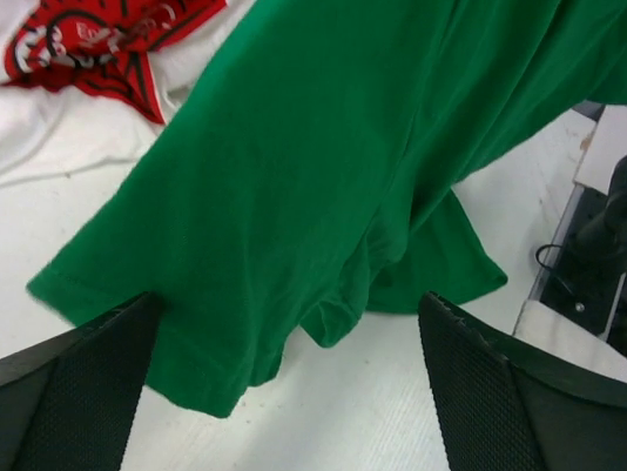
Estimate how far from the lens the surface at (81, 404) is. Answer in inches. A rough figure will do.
Around 4 in.
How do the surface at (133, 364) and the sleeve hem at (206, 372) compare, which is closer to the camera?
Going with the surface at (133, 364).
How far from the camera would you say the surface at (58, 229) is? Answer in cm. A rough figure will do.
Estimated at 47 cm.
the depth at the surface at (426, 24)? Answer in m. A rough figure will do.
0.15 m from the camera.
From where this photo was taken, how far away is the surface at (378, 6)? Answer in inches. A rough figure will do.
The surface at (378, 6) sits about 6 in away.
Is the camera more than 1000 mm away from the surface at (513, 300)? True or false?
False
